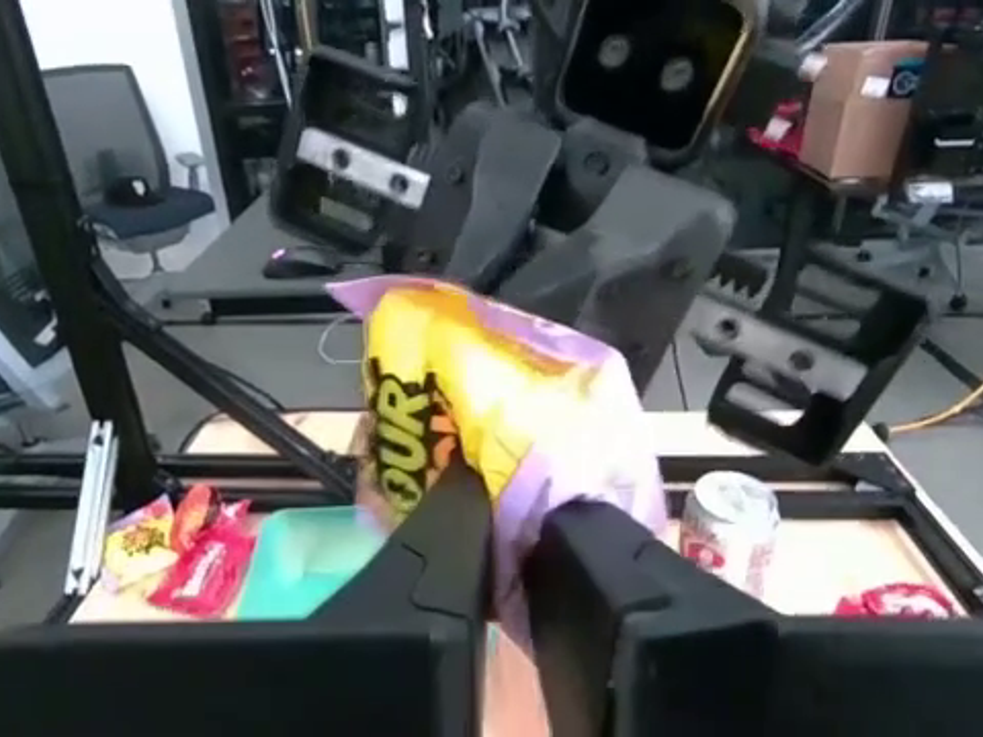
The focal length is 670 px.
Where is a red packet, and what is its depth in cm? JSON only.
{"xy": [195, 592], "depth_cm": 55.8}
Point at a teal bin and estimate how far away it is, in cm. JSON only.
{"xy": [318, 543], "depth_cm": 57.6}
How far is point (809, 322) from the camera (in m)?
0.177
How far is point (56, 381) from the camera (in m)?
1.659
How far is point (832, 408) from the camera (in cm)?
17.6
